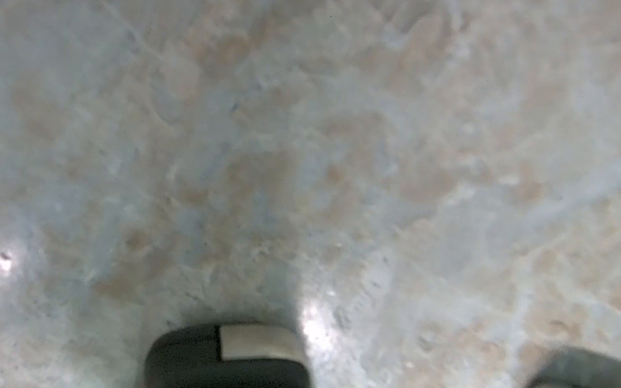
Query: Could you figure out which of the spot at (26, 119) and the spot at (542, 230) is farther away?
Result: the spot at (542, 230)
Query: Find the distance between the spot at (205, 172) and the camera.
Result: approximately 0.068 m
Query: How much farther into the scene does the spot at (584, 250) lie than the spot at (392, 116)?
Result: approximately 0.023 m
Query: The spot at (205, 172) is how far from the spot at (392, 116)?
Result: approximately 0.034 m
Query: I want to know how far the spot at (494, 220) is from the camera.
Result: approximately 0.088 m
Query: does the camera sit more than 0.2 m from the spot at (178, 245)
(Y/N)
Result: N
